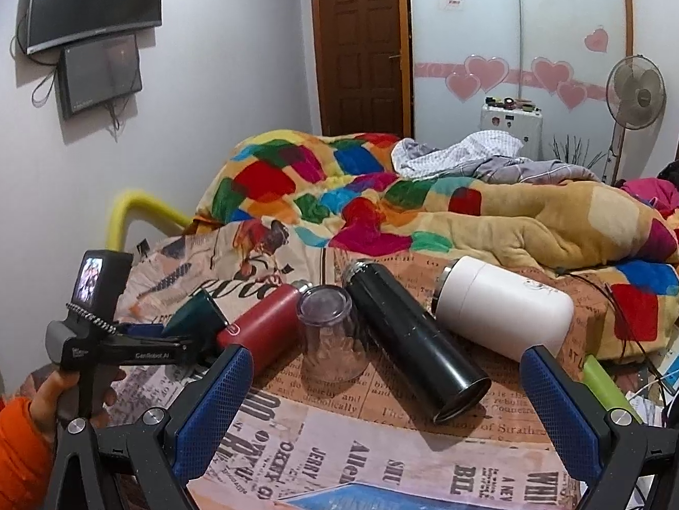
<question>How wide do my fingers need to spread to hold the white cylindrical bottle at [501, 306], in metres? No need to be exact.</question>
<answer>Roughly 0.08 m.</answer>
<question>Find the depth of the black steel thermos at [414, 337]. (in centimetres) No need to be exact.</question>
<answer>28 cm.</answer>
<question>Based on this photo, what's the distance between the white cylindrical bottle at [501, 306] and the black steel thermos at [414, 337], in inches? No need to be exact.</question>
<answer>~3 in</answer>
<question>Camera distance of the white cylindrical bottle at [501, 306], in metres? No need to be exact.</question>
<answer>About 0.28 m from the camera.</answer>
